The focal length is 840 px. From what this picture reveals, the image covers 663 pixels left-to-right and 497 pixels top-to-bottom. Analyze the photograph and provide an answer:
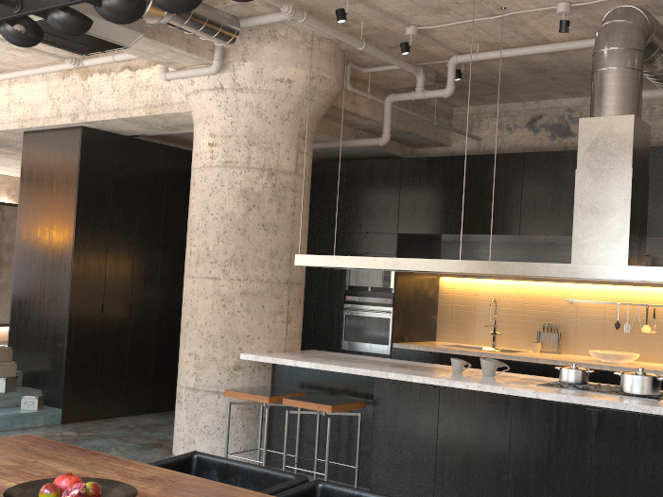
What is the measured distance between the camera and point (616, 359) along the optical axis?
26.9 feet

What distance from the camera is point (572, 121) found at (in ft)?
30.5

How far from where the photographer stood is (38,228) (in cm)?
888

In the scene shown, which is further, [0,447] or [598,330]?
[598,330]

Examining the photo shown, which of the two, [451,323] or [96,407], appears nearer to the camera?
[96,407]

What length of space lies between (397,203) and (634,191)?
4.10 metres

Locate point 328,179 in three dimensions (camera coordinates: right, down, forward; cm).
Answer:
(-3, -81, 995)

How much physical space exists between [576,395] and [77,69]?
5.85 meters

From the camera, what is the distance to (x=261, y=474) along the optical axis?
12.1ft

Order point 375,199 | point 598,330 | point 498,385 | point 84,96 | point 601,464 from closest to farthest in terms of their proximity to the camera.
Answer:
1. point 601,464
2. point 498,385
3. point 84,96
4. point 598,330
5. point 375,199

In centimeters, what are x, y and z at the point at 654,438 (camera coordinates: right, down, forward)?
(191, 113, 492)

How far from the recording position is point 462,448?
566cm

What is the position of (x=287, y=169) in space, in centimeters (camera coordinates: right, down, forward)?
(-37, -68, 723)

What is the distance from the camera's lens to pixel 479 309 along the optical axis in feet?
32.1

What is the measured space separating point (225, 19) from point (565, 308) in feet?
16.6

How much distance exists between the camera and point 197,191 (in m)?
7.31

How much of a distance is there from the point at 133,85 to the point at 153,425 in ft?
11.3

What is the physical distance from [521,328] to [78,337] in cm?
480

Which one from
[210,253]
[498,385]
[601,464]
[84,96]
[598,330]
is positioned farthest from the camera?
[598,330]

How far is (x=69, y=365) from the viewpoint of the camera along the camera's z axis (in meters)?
8.51

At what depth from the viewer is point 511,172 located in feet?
28.1

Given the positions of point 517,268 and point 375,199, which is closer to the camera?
point 517,268

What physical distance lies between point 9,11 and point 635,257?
407cm
